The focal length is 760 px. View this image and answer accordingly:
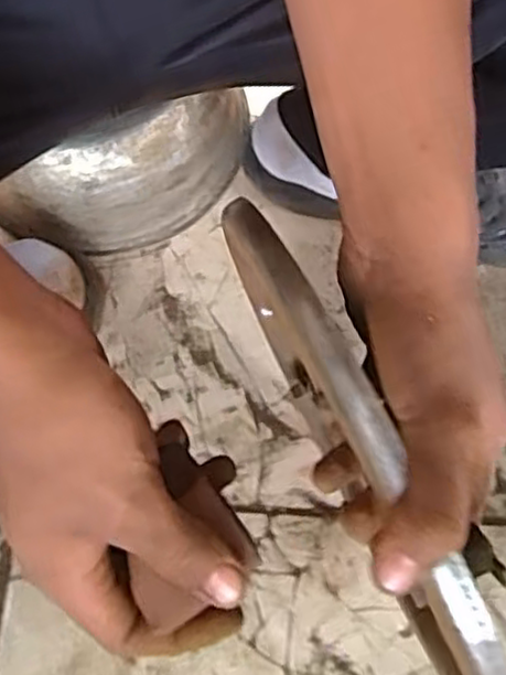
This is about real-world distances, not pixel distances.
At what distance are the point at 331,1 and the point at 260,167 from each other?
32.2cm

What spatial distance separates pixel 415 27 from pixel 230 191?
14.58 inches

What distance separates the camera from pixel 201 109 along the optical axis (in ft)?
1.714

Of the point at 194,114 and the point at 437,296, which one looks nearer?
the point at 437,296

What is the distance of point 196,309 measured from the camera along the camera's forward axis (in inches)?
23.76

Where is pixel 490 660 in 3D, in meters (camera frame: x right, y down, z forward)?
(0.083, 0.110, 0.279)

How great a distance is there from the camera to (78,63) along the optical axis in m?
0.357

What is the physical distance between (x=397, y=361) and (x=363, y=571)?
31.9cm

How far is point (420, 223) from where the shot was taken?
0.275 metres

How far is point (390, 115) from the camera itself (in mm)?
274

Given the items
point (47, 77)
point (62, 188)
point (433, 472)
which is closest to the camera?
point (433, 472)

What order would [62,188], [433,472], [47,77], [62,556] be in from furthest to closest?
[62,188], [47,77], [62,556], [433,472]

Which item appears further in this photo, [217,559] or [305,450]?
[305,450]

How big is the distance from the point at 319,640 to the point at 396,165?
1.246 feet

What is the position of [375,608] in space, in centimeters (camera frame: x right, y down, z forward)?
(8.5, 18.2, 55.2)

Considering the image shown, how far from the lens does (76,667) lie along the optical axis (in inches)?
21.60

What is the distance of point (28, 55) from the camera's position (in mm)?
349

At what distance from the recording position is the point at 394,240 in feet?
0.921

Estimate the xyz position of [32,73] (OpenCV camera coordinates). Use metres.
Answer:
(-0.105, -0.126, 0.355)

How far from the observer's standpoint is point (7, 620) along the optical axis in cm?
56.0

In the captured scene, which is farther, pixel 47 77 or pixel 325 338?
pixel 47 77

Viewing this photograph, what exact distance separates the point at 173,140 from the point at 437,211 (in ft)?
0.931

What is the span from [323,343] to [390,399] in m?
0.034
